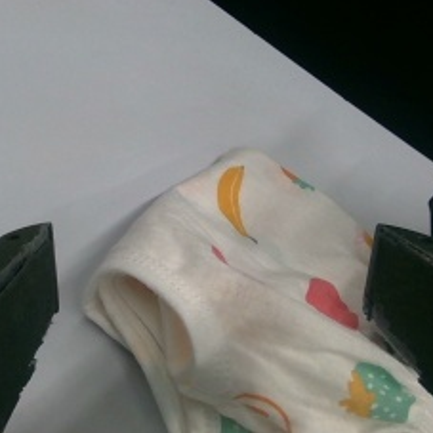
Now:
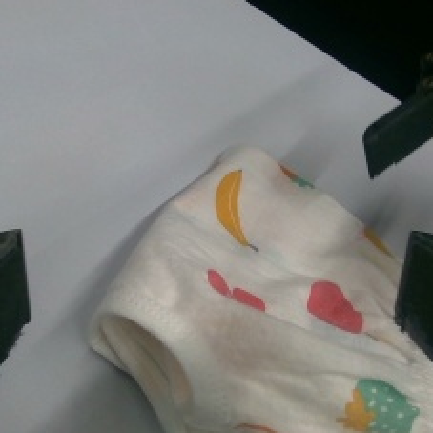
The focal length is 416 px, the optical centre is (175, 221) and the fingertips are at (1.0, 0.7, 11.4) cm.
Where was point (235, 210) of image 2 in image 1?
[236, 203]
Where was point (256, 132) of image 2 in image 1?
[257, 138]
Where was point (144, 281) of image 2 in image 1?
[149, 244]
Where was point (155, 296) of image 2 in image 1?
[160, 258]
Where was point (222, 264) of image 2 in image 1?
[224, 246]
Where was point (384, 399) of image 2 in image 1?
[381, 385]
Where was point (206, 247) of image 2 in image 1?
[209, 228]
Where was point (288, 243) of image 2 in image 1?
[287, 240]
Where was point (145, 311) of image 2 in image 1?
[150, 270]
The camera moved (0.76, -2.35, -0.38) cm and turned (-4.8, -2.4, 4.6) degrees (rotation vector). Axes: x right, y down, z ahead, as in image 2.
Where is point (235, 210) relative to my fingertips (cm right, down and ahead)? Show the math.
Same point in image 1: (236, 203)
Lens distortion: small
Without the rotation = (236, 203) rotated by (4.8, 2.4, -4.6) degrees = (251, 162)
Disparity in y = 162 - 210 = -48 px
Pixels from centre = 162 - 221 = -59 px
Depth = (focal length * move down - pixels from centre * move ahead) / disparity = (416 * (-2.35) - (-59) * (-0.38)) / (-48) = (-977.6 - 22.42) / (-48) = -1000.02 / (-48) = 20.8 cm
Right of the camera = (x - centre x) * depth / focal length = (235 - 175) * 20.8 / 416 = 3.0 cm
Down from the camera = (y - centre y) * depth / focal length = (210 - 221) * 20.8 / 416 = -0.6 cm
From the fingertips = (right, down, depth) - fingertips = (3.0, -0.6, 20.8) - (1.0, 0.7, 11.4) = (2.0, -1.3, 9.4) cm
Between the fingers? no
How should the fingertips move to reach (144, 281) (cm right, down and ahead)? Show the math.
Same point in image 1: (149, 244)
Lens distortion: small
Without the rotation = (149, 244) rotated by (4.8, 2.4, -4.6) degrees = (167, 210)
Disparity in y = 210 - 281 = -71 px
Pixels from centre = 210 - 221 = -11 px
Depth = (focal length * move down - pixels from centre * move ahead) / disparity = (416 * (-2.35) - (-11) * (-0.38)) / (-71) = (-977.6 - 4.18) / (-71) = -981.78 / (-71) = 13.8 cm
Right of the camera = (x - centre x) * depth / focal length = (144 - 175) * 13.8 / 416 = -1.0 cm
Down from the camera = (y - centre y) * depth / focal length = (281 - 221) * 13.8 / 416 = 2.0 cm
From the fingertips = (right, down, depth) - fingertips = (-1.0, 2.0, 13.8) - (1.0, 0.7, 11.4) = (-2.0, 1.3, 2.4) cm
Between the fingers? no
